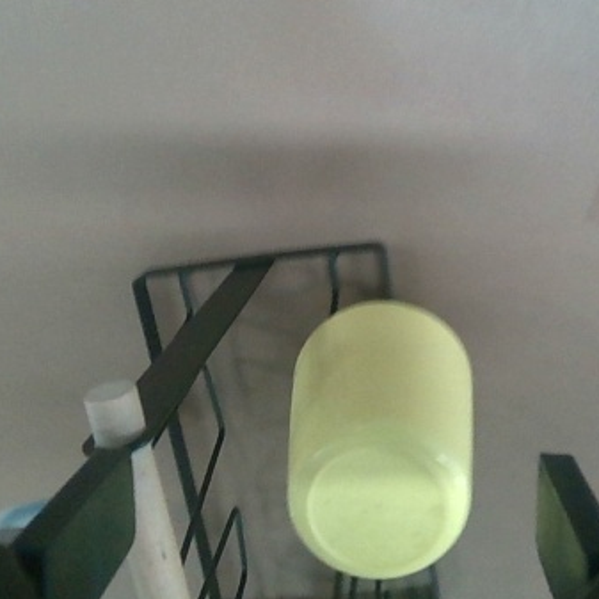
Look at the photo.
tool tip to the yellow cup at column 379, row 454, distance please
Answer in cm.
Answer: 5.0
